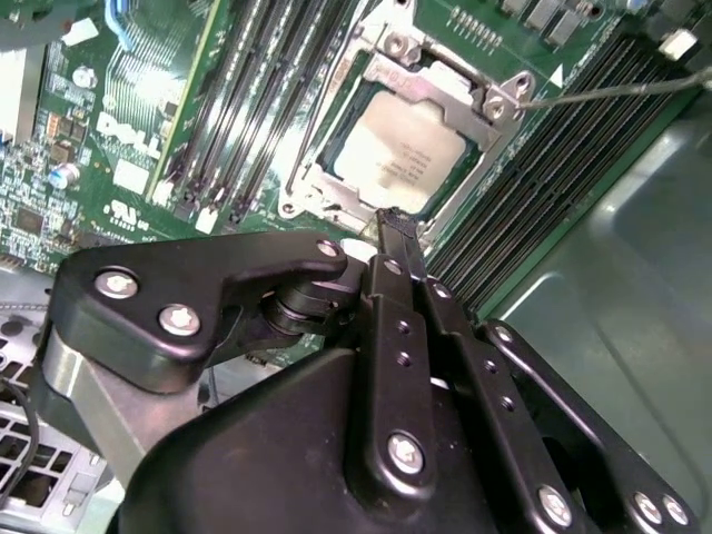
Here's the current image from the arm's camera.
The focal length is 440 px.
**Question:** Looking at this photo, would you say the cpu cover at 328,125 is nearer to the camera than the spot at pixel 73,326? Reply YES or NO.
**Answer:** NO

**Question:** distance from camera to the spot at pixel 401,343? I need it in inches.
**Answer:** 3.4

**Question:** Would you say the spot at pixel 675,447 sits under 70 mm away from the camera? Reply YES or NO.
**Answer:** NO

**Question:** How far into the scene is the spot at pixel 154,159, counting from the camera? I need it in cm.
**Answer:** 18.7

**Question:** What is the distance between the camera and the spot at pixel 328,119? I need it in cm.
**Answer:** 17.4

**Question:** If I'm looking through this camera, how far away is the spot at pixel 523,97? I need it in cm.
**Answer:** 17.1

